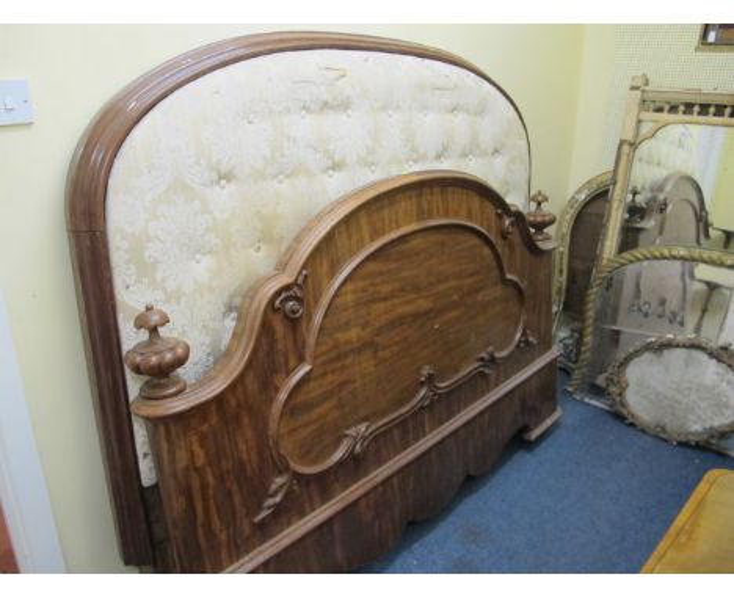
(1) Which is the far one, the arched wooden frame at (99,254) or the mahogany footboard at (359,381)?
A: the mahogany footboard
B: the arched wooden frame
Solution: A
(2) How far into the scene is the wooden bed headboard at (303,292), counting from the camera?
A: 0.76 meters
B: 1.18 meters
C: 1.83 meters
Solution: C
